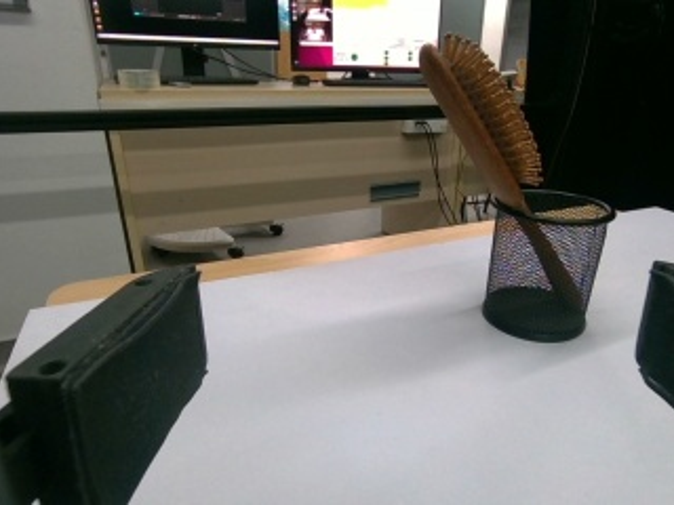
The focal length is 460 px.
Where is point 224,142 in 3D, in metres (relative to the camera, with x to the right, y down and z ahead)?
(-0.336, -0.333, 1.404)

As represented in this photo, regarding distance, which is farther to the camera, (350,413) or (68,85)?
(68,85)

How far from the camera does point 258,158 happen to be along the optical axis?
1.464 meters

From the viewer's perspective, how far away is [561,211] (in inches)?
14.25

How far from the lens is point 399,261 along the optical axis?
483 mm

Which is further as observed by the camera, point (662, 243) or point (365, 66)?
point (365, 66)

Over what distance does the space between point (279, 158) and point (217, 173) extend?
0.196 m

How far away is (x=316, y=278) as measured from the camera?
1.458ft

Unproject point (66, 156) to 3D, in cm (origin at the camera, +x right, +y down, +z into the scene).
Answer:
(-70.7, -25.2, 125.0)

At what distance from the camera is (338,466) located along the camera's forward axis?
235mm

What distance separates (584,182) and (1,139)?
170.9cm

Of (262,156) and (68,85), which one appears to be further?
(262,156)

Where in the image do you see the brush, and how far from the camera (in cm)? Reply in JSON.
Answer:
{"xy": [483, 99], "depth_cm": 28.8}

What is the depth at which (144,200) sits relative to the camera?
54.91 inches

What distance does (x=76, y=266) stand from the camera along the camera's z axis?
1351 mm

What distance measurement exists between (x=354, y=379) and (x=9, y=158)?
127.2cm

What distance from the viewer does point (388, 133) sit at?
158.7cm

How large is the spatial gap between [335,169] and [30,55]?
869mm
